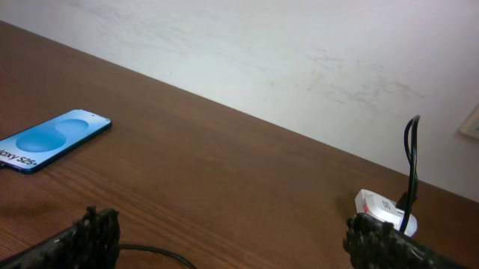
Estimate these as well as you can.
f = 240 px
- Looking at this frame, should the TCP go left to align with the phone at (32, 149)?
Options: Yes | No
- Yes
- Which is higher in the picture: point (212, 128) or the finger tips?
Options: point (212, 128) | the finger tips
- point (212, 128)
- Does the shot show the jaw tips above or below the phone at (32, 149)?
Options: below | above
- below
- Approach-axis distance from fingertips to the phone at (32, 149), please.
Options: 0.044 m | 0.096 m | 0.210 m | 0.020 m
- 0.210 m
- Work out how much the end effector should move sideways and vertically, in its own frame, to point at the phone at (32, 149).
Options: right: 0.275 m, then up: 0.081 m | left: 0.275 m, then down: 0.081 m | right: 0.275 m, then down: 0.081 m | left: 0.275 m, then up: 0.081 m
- left: 0.275 m, then down: 0.081 m
